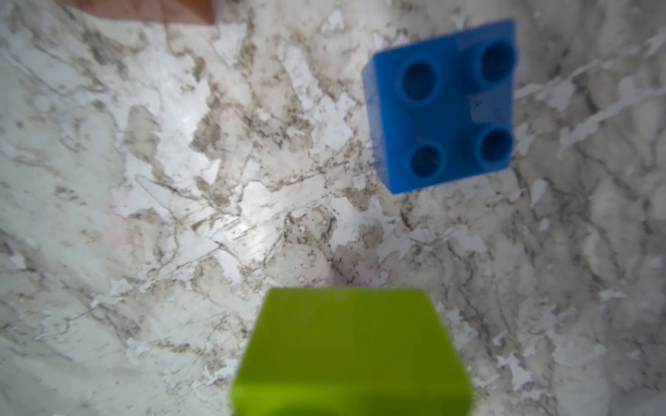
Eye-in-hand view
- Left or right: which way must the jaws travel to line up with the blue brick?
= right
